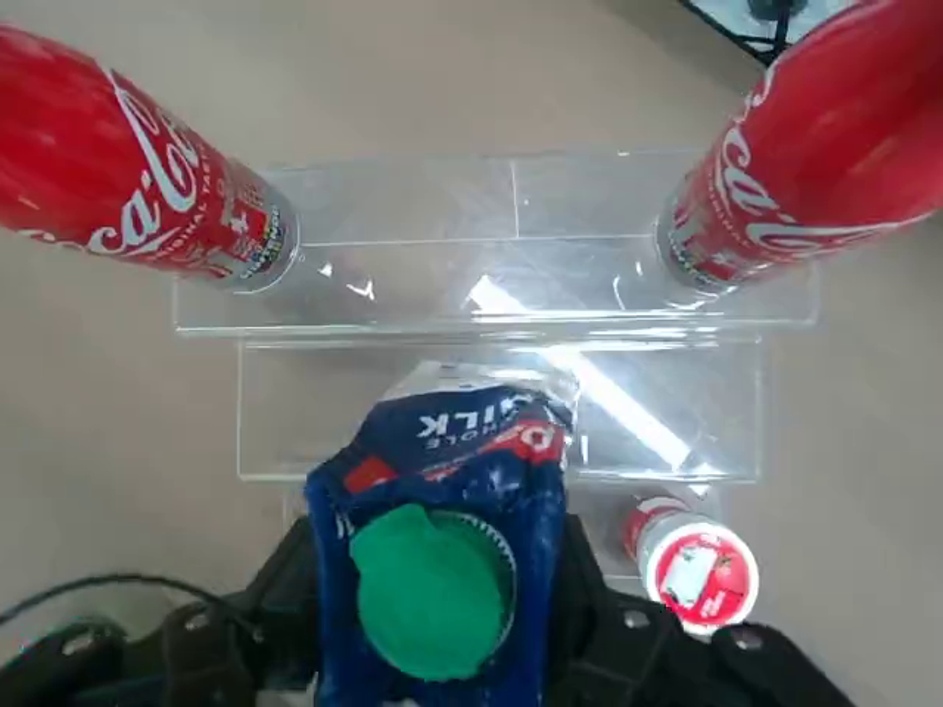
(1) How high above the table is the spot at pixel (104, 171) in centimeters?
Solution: It's 26.6 cm up.
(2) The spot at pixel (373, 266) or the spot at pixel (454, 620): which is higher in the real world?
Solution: The spot at pixel (454, 620) is higher.
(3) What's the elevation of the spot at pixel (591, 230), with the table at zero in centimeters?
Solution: It's 15.4 cm up.
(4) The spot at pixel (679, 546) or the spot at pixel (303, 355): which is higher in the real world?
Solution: It's the spot at pixel (679, 546).
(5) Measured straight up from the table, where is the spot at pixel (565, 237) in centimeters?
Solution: Its height is 15.3 cm.
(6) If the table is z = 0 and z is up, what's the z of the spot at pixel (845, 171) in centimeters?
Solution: Its height is 27.4 cm.
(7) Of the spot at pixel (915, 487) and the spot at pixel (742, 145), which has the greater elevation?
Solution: It's the spot at pixel (742, 145).
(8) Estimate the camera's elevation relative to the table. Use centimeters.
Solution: It's 39.9 cm up.
